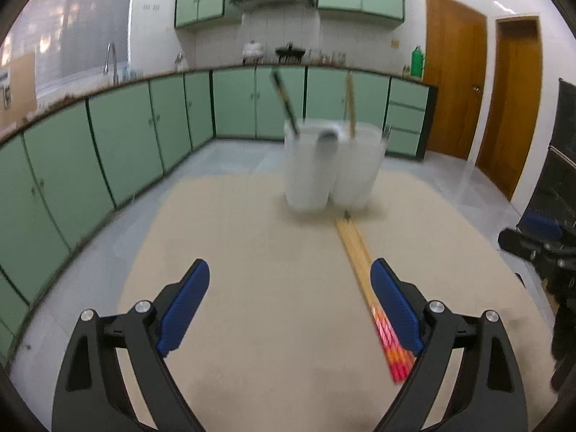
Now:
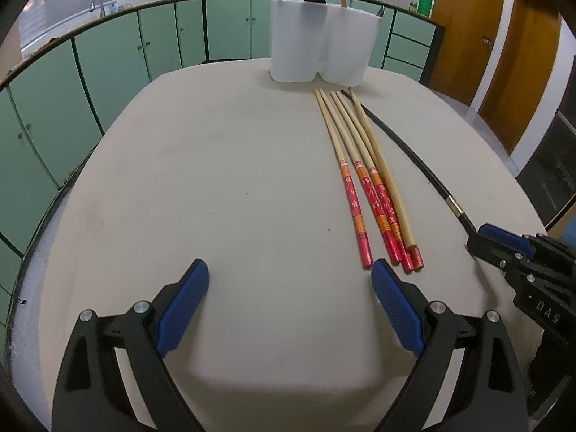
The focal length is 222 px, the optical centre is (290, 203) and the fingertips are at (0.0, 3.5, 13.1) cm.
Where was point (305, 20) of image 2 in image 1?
[318, 157]
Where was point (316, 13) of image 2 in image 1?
[328, 150]
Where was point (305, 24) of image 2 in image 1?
[318, 161]
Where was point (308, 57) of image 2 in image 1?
[320, 187]
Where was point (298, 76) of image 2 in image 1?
[312, 204]
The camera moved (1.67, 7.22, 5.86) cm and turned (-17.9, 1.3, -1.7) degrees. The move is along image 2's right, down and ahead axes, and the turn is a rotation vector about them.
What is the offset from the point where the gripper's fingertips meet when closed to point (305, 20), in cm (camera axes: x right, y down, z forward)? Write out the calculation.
Match in image 1: (318, 157)
Lens distortion: too large to triangulate
Estimated depth ~ 19.8 cm
Right of the camera ~ 1.8 cm
Down from the camera ~ -21.8 cm
Offset = (right, down, depth) - fingertips = (1.8, -21.8, 19.8) - (0.0, 3.5, 13.1) = (1.8, -25.3, 6.7) cm
Would the fingertips close on that exact spot? no
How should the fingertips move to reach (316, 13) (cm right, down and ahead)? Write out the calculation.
Match in image 1: (328, 150)
Lens distortion: too large to triangulate
Estimated depth ~ 19.0 cm
Right of the camera ~ 3.1 cm
Down from the camera ~ -22.5 cm
Offset = (right, down, depth) - fingertips = (3.1, -22.5, 19.0) - (0.0, 3.5, 13.1) = (3.1, -26.0, 5.9) cm
Would the fingertips close on that exact spot? no
